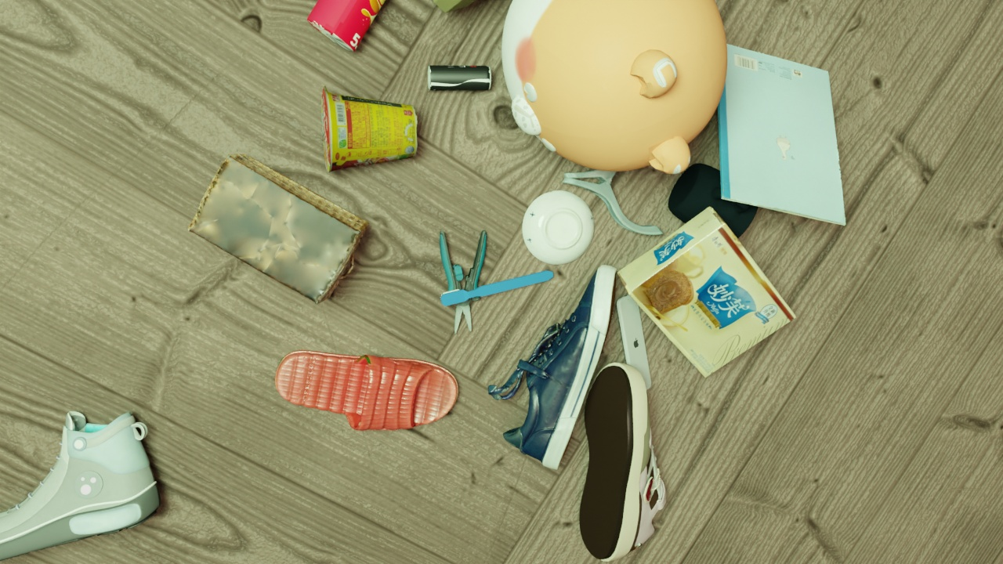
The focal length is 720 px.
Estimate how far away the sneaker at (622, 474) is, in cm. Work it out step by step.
Edge pixels: (623, 362), (613, 560)
Real span across the view ≈ 28.4 cm
Apparent span = sqrt((623 - 613)^2 + (560 - 362)^2) = 198 px
Depth = focal length * real span / apparent span = 720 * 28.4 / 198 = 103.3 cm
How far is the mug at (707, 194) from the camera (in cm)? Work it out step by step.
Edge pixels: (677, 180), (748, 228)
Real span across the view ≈ 11.6 cm
Apparent span = sqrt((748 - 677)^2 + (228 - 180)^2) = 86 px
Depth = focal length * real span / apparent span = 720 * 11.6 / 86 = 97.1 cm
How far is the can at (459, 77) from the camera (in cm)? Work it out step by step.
Edge pixels: (427, 77), (492, 77)
Real span across the view ≈ 8.4 cm
Apparent span = 492 - 427 = 65 px
Depth = focal length * real span / apparent span = 720 * 8.4 / 65 = 93.0 cm
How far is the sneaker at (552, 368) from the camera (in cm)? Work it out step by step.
Edge pixels: (600, 265), (527, 454)
Real span across the view ≈ 28.1 cm
Apparent span = sqrt((600 - 527)^2 + (454 - 265)^2) = 203 px
Depth = focal length * real span / apparent span = 720 * 28.1 / 203 = 99.7 cm
